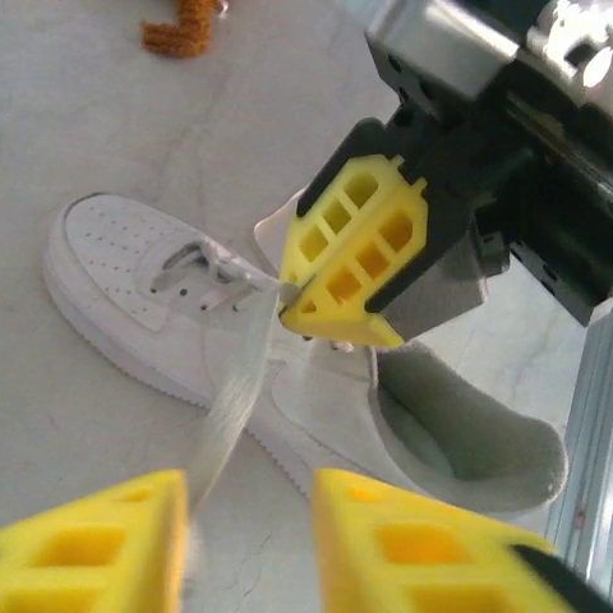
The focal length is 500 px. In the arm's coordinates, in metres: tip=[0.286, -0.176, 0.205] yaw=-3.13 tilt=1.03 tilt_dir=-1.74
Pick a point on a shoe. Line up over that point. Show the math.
Shoe: pixel (162, 299)
Going straight down, the gripper lands at: (144, 571)
Offset right in the image ~ -0.009 m, ignoring height (the point only appears right of the landing spot because of the viewpoint)
Offset up in the image ~ 0.114 m
Image right, in the arm's axes = (cos(yaw), sin(yaw)) = (cos(-3.13), sin(-3.13)) = (-1.000, -0.012)
Image up, in the arm's axes = (-sin(yaw), cos(yaw)) = (0.012, -1.000)
Move = offset right * image right + offset up * image up = -0.009 * (-1.000, -0.012) + 0.114 * (0.012, -1.000) = (0.010, -0.114) m
New position = tip + move = (0.286, -0.176) + (0.010, -0.114) = (0.296, -0.290) m
Distance to move = sqrt(0.010**2 + (-0.114)**2) = 0.114 m
Lined up before the move (within 0.02 m)? 0.114 >= 0.02, so no
